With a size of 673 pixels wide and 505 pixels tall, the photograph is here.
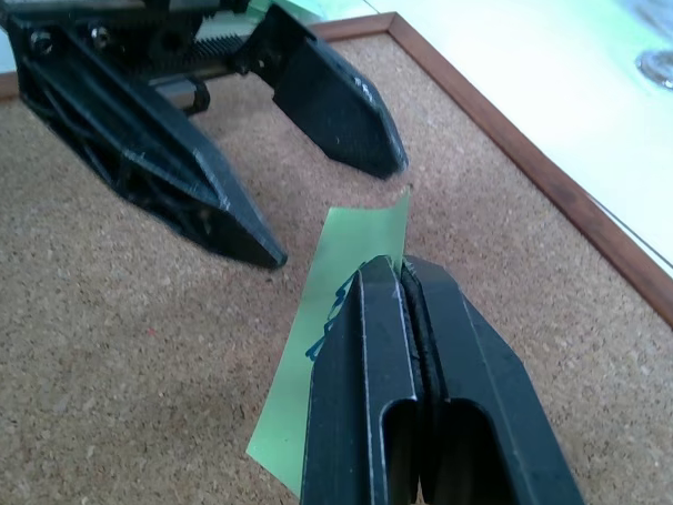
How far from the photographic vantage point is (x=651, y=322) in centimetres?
16.8

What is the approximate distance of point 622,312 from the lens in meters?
0.169

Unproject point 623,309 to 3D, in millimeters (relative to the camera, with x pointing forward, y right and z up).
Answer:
(170, 113, -22)

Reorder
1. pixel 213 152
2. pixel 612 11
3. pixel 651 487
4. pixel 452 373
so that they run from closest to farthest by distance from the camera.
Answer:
pixel 452 373 < pixel 213 152 < pixel 651 487 < pixel 612 11

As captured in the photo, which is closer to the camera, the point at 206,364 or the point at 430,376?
the point at 430,376

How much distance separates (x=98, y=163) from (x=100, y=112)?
13 mm

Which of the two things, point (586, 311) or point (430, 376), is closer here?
point (430, 376)

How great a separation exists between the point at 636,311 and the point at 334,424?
164 mm

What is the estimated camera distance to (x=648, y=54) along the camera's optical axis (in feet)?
1.012

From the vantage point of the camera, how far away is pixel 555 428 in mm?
139

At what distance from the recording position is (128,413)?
0.128 metres

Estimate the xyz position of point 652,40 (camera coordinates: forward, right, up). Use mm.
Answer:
(323, 237, 159)

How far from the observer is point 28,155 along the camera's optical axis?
0.587 ft

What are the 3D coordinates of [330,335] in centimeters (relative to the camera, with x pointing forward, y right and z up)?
(7.0, -0.1, -1.3)

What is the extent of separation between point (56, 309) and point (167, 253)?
4.0 cm

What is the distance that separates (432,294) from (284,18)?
0.401 feet

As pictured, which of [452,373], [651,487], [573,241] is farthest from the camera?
[573,241]

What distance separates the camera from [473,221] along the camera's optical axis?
0.188 meters

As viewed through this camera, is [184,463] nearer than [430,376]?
No

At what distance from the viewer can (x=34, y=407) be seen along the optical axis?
0.126 m

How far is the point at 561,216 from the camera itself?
0.196m

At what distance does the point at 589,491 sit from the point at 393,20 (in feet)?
0.861

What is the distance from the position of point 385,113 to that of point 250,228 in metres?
0.074
